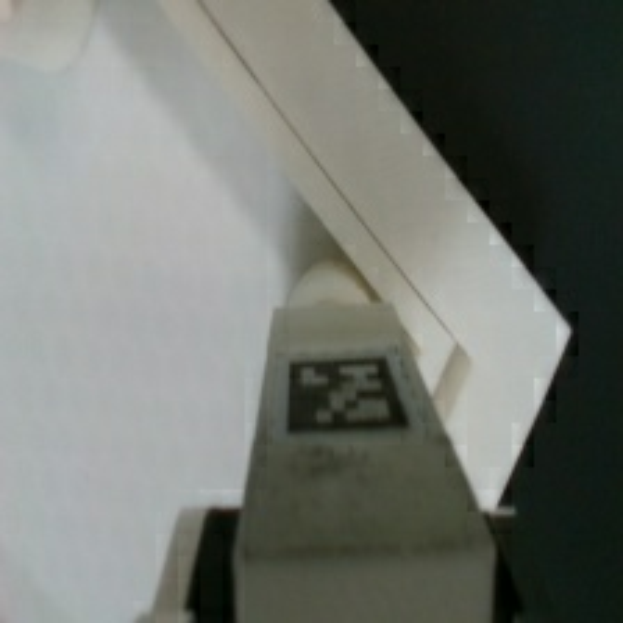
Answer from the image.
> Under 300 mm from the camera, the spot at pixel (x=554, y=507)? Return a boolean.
true
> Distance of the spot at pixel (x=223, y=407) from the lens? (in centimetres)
15.5 cm
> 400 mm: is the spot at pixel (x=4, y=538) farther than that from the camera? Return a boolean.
false
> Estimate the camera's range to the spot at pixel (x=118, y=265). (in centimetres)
15.2 cm
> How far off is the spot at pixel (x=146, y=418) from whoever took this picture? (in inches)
6.2 in
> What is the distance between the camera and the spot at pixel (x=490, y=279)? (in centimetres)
12.4 cm
